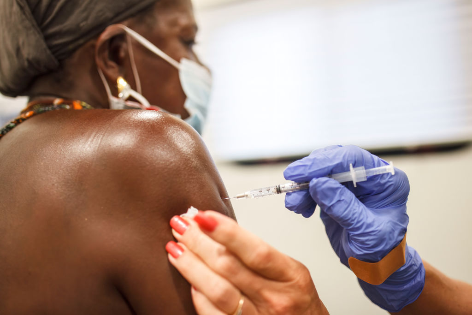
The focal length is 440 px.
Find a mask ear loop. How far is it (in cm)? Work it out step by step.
Location: (150, 46)
Opposite edges: (116, 24), (179, 67)
Apparent size = √((179 - 116)² + (67 - 24)²) = 76 px
Real size ≈ 8.3 cm
Depth = focal length × real size / apparent size = 440 × 8.3 / 76 = 48.1 cm
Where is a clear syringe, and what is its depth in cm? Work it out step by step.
Location: (340, 177)
Opposite edges: (224, 199), (392, 168)
Apparent size = √((392 - 224)² + (199 - 168)²) = 171 px
Real size ≈ 14.0 cm
Depth = focal length × real size / apparent size = 440 × 14.0 / 171 = 36.0 cm
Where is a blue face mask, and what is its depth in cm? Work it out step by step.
Location: (188, 82)
Opposite edges: (98, 69), (209, 98)
Apparent size = √((209 - 98)² + (98 - 69)²) = 115 px
Real size ≈ 13.8 cm
Depth = focal length × real size / apparent size = 440 × 13.8 / 115 = 52.8 cm
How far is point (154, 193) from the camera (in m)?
0.303
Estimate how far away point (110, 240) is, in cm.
29.5
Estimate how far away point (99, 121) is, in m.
0.328
